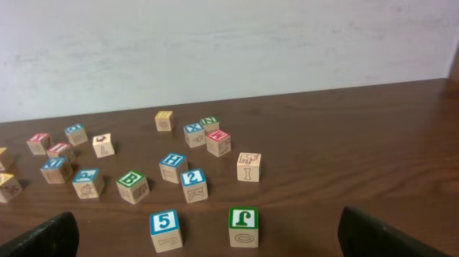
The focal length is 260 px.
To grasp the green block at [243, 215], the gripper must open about 3.0 cm.
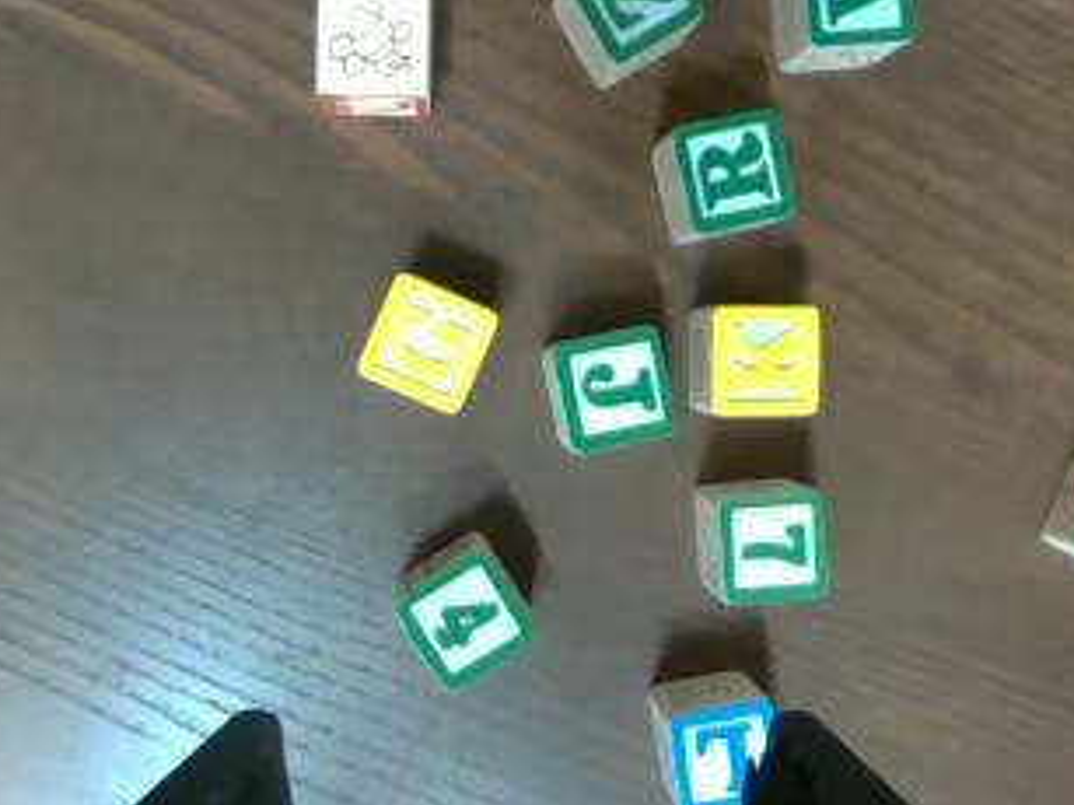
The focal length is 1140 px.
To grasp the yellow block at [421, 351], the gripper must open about 3.0 cm.
